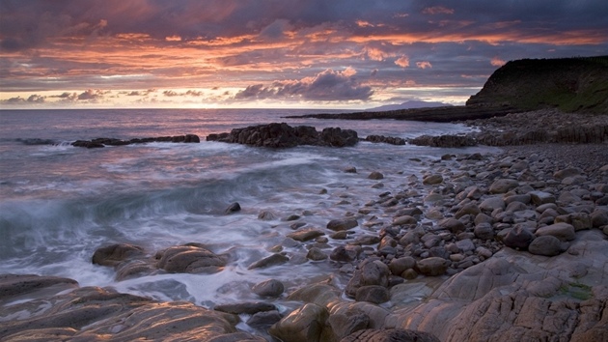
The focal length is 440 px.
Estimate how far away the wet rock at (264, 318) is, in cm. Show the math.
Edges: (247, 320), (282, 316)
True size ≈ 39.0 cm
Size in pixels = √((282 - 247)² + (320 - 316)²) = 35 px
Distance from the camera = focal length · true size / size in pixels = 440 · 39.0 / 35 = 490.3 cm
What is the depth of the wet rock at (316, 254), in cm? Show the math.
Edges: (305, 255), (327, 255)
True size ≈ 34.0 cm
Size in pixels = 327 - 305 = 22 px
Distance from the camera = focal length · true size / size in pixels = 440 · 34.0 / 22 = 680.0 cm
